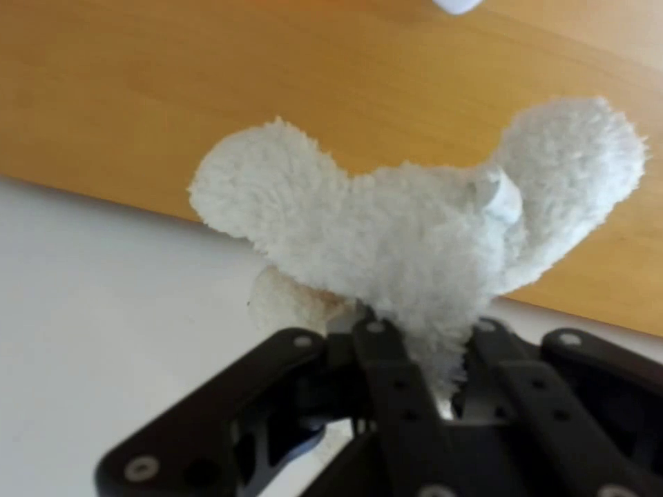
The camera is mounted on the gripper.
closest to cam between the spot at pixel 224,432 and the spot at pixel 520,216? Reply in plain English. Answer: Of the spot at pixel 224,432 and the spot at pixel 520,216, nearest the camera position is the spot at pixel 224,432.
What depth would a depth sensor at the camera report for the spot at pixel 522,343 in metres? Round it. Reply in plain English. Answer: In this image, the depth of the spot at pixel 522,343 is roughly 0.12 m.
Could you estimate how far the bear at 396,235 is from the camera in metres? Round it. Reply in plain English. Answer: The depth of the bear at 396,235 is 0.13 m.
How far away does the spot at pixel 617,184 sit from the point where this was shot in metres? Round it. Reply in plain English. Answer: Along the camera's viewing axis, the spot at pixel 617,184 is 0.13 m out.
